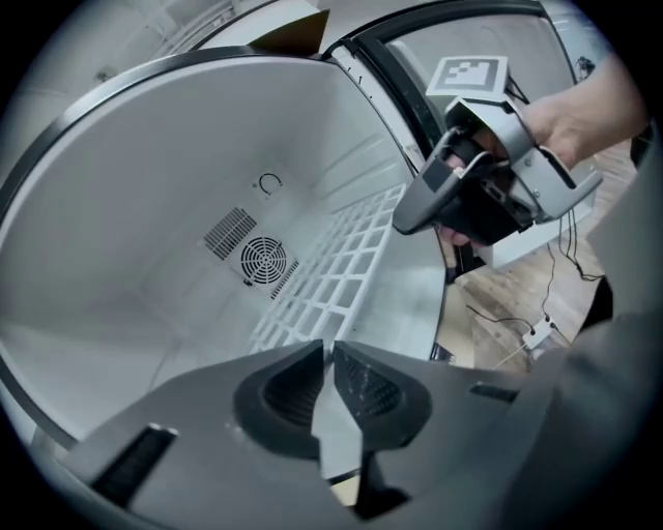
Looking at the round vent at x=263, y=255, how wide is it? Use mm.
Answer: My estimate is 78 mm.
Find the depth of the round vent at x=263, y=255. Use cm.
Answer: The camera is 26 cm from the round vent at x=263, y=255.
